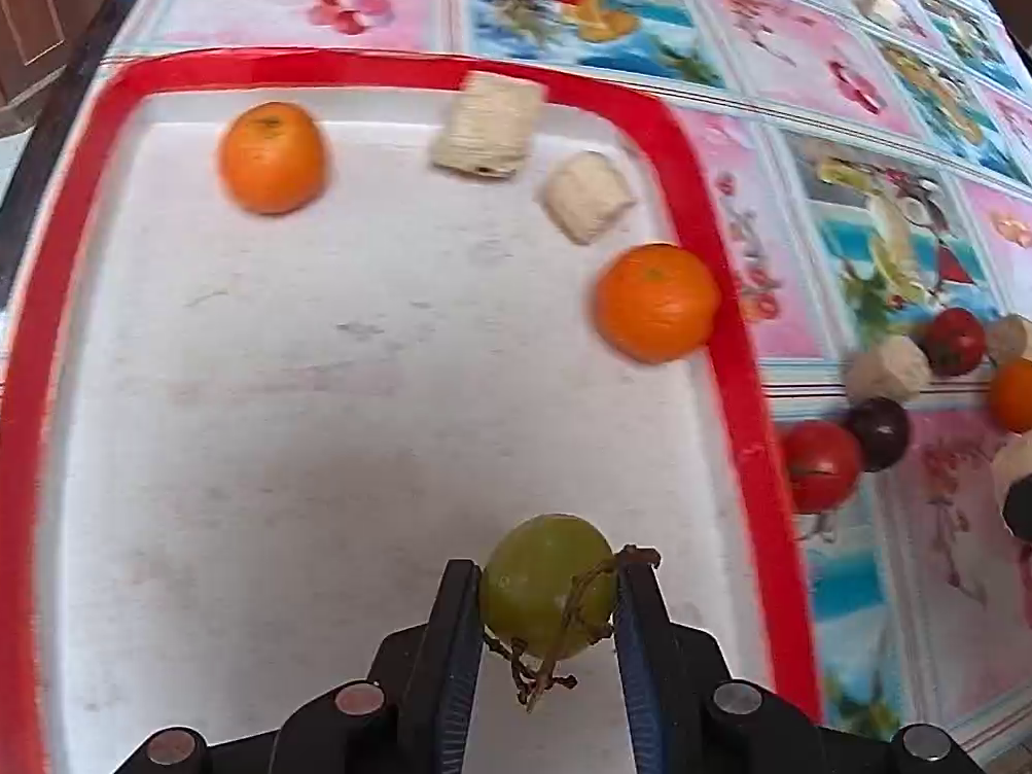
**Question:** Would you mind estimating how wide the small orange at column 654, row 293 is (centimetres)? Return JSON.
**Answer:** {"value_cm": 3.6}

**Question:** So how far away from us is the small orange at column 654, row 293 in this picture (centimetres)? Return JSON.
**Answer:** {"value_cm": 17.9}

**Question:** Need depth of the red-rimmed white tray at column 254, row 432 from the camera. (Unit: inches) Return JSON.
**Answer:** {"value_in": 6.3}

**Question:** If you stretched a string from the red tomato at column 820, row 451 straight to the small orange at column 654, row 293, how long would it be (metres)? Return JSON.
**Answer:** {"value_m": 0.069}

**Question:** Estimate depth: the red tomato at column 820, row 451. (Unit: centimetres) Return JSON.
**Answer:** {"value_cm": 17.9}

